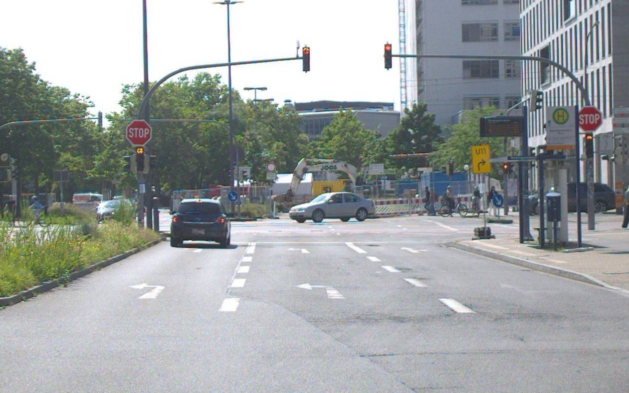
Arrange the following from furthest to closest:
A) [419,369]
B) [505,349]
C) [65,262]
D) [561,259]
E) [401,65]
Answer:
[401,65] → [561,259] → [65,262] → [505,349] → [419,369]

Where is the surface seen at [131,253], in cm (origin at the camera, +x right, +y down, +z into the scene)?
(-426, 133, 3998)

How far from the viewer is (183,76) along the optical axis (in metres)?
59.8

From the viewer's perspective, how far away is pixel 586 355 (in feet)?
54.1

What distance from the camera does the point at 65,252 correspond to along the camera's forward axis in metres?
30.4

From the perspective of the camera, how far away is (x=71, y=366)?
15078mm

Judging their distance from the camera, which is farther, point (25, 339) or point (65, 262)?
point (65, 262)

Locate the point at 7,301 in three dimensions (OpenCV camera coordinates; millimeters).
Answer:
(-4078, 1377, 22718)

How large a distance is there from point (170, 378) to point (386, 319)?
7203 millimetres

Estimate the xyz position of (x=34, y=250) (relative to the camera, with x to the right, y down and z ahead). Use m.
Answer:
(-4.08, 0.79, 24.99)

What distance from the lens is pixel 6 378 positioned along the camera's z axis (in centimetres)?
1420

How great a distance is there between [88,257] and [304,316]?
10157 mm

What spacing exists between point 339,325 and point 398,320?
1.38 m

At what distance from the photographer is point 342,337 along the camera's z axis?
1861 cm

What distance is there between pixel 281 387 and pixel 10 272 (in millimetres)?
11580

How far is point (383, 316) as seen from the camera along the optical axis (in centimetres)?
2184

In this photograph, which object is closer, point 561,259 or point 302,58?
point 561,259

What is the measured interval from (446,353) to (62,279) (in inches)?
495

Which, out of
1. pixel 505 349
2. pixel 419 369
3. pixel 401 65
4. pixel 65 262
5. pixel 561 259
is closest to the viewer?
pixel 419 369

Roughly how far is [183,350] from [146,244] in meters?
28.3

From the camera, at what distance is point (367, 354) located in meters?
16.8

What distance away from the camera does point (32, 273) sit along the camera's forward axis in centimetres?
2483

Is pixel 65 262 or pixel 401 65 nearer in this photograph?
pixel 65 262
